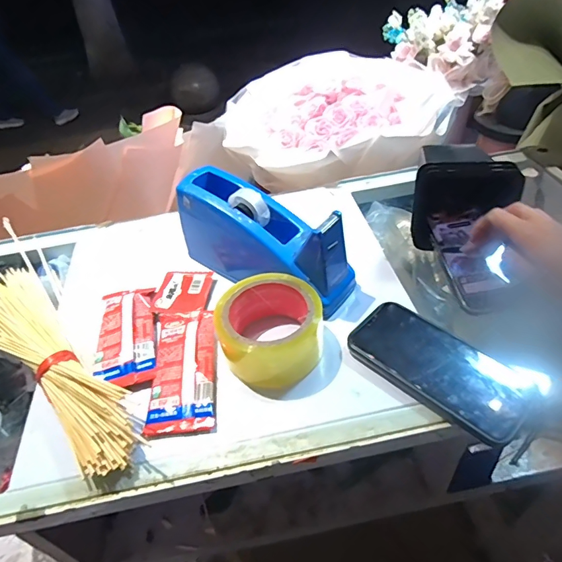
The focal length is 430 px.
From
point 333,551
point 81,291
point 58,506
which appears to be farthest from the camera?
point 333,551

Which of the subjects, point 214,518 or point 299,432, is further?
point 214,518

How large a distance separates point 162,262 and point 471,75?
3.958 ft

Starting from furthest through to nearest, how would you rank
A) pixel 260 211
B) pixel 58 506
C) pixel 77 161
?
pixel 77 161
pixel 260 211
pixel 58 506

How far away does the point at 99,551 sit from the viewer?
0.463m

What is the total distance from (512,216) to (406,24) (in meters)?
1.126

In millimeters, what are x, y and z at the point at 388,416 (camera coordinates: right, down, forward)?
(93, 117, 372)

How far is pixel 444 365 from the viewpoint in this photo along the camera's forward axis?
38.9cm

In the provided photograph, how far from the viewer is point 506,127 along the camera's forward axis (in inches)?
49.31

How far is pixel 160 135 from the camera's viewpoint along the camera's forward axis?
894 millimetres

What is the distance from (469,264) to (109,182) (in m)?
0.648

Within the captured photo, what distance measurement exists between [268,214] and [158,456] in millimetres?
259

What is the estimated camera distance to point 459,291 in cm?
45.7

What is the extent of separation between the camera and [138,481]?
0.355 m

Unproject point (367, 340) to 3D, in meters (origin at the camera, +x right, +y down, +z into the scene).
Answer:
(0.084, 0.058, 0.419)

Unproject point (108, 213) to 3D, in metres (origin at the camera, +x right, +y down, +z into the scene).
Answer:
(-0.343, -0.133, 0.856)

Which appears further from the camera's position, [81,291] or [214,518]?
[81,291]

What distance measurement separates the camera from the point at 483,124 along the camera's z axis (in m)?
1.302

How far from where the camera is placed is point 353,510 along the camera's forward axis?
1.601 ft

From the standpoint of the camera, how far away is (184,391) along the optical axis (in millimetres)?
399

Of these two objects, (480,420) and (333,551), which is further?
(333,551)

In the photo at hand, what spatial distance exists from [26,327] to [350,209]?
1.392 ft

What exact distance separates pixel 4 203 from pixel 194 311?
1.687ft
